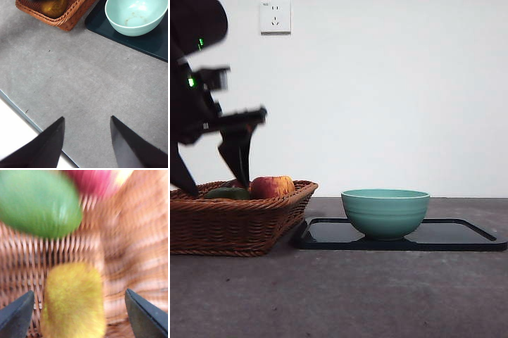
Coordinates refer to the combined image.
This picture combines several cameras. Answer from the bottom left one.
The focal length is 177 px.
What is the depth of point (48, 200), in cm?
13.9
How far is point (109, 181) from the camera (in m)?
0.15
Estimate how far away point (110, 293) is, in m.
0.19
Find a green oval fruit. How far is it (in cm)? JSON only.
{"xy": [34, 201], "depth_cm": 13.8}
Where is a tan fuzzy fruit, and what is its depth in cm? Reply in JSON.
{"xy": [74, 305], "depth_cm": 13.9}
